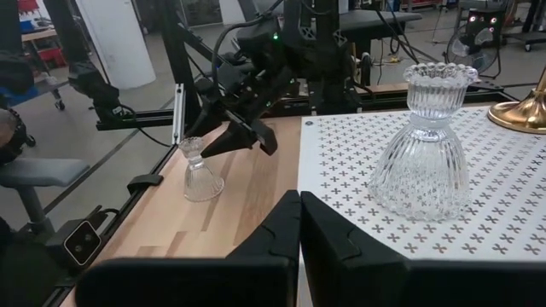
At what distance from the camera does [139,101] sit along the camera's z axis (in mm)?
3255

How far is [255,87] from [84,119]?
360.7 centimetres

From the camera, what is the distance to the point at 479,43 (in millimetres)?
2950

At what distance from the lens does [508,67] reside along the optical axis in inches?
119.14

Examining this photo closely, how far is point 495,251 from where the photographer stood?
154 mm

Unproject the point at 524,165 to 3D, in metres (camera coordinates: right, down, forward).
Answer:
(0.195, 0.008, 0.213)

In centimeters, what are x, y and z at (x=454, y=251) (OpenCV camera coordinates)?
(10.3, 5.5, 15.7)

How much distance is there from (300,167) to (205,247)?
0.19 meters

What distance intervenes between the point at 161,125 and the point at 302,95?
1.228 ft

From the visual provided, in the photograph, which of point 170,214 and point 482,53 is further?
point 482,53

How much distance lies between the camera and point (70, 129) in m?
3.07

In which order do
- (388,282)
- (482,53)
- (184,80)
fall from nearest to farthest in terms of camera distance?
(388,282) < (184,80) < (482,53)

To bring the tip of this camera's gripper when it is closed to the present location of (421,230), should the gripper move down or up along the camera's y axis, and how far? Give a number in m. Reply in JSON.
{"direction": "down", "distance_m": 0.029}

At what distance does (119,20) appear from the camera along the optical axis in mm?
3335

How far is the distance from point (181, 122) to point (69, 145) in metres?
2.73

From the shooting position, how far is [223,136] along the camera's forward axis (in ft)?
1.42

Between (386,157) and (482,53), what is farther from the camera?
(482,53)

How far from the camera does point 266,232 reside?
6.9 cm

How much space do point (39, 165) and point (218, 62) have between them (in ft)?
2.03

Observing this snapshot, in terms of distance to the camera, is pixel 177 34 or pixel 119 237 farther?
pixel 177 34

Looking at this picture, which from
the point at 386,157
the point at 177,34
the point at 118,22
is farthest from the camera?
the point at 118,22

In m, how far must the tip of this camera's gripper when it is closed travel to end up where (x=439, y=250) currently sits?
0.11

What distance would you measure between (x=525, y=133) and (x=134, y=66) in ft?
13.47

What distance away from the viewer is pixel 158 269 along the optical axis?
34 millimetres

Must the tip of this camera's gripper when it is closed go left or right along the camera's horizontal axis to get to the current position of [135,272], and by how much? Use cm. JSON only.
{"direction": "left", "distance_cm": 2.7}

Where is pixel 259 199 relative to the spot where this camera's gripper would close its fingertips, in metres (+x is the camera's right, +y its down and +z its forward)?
(-0.031, 0.049, 0.309)

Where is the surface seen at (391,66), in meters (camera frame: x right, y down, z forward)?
(1.420, -1.080, 3.326)
